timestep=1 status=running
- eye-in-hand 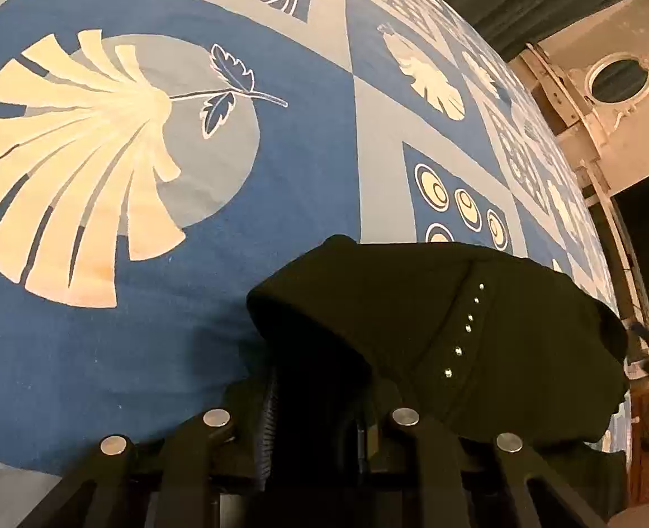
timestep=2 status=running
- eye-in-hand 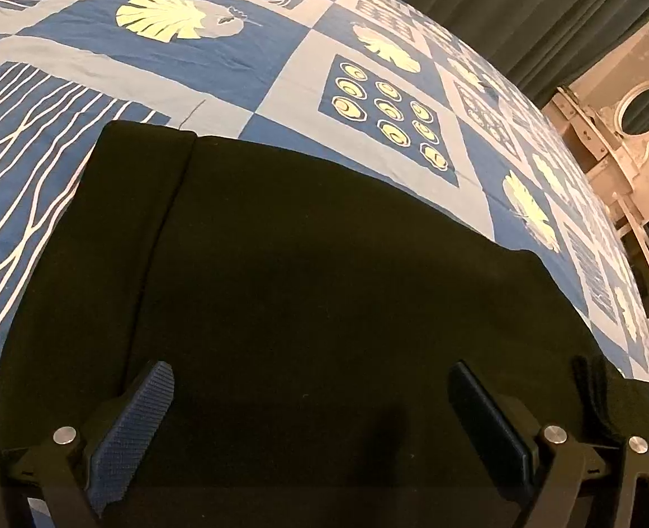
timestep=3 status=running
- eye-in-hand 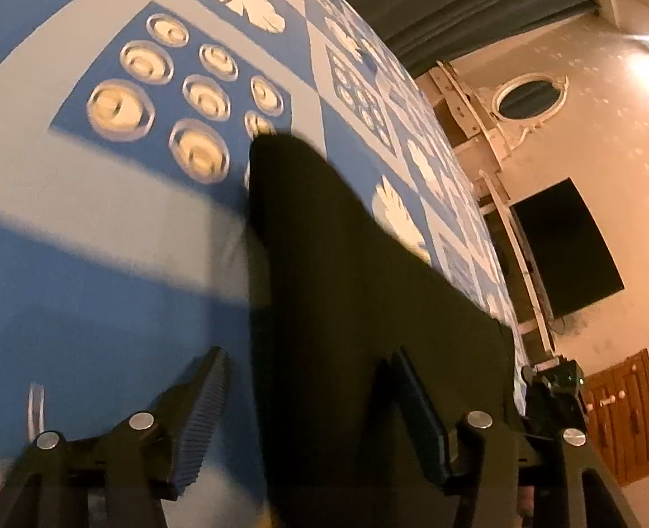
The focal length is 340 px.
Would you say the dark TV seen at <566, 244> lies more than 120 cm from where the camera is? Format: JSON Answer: {"answer": true}
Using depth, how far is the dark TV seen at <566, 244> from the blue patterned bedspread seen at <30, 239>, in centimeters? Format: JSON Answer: {"answer_cm": 224.0}
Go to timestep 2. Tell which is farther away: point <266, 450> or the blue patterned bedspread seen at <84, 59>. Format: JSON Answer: {"answer": "blue patterned bedspread seen at <84, 59>"}
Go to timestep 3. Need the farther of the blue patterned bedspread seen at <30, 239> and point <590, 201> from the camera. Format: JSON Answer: {"answer": "point <590, 201>"}
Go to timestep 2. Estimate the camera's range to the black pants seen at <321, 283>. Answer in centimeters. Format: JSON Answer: {"answer_cm": 13.9}
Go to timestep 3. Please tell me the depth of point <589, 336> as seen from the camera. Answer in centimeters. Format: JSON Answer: {"answer_cm": 156.7}
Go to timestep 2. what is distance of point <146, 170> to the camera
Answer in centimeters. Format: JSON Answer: {"answer_cm": 12.3}
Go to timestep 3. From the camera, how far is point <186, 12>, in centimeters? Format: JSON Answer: {"answer_cm": 19.9}
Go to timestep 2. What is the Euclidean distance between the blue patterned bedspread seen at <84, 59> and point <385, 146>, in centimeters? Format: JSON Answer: {"answer_cm": 24.0}
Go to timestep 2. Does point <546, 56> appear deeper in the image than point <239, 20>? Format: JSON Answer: {"answer": true}
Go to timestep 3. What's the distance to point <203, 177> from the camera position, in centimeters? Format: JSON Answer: {"answer_cm": 15.4}
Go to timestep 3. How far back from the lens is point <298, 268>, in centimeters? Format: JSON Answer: {"answer_cm": 11.7}
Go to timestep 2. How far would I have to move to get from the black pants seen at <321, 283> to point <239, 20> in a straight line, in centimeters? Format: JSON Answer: {"answer_cm": 31.1}
